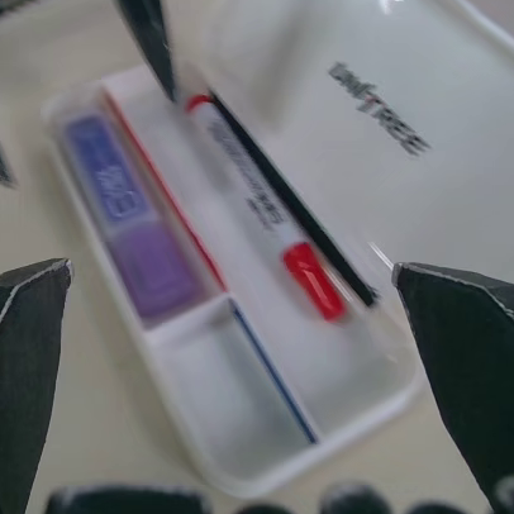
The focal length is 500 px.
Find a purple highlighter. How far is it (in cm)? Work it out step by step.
Pixel: (156, 272)
Edge pixels: (99, 227), (151, 203)
Size in pixels = sqrt((151 - 99)**2 + (227 - 203)**2) = 57 px
Physical size ~ 2.4 cm
Depth = focal length * physical size / size in pixels = 500 * 2.4 / 57 = 21.1 cm
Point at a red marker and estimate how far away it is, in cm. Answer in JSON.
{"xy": [291, 243], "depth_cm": 20.7}
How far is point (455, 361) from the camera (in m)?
0.083
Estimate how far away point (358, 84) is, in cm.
20.2
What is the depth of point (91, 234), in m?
0.216
